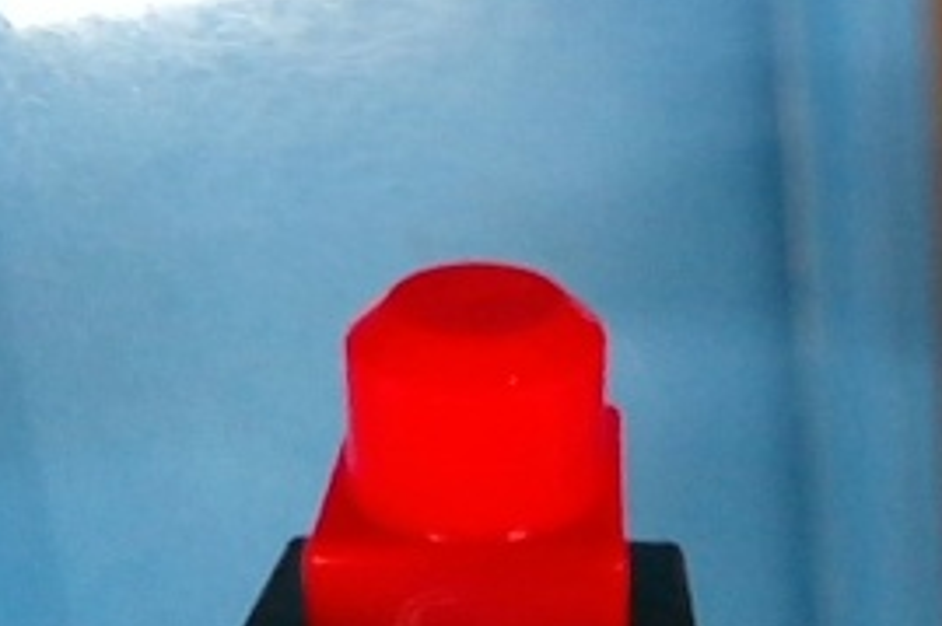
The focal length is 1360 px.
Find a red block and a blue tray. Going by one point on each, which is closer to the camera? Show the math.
Red block: at (463, 561), depth: about 13.0 cm
Blue tray: at (68, 99), depth: about 30.5 cm
Comparison: 13.0 < 30.5
Answer: red block
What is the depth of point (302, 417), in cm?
32.1
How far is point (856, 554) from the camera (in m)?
0.31
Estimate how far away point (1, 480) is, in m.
0.33
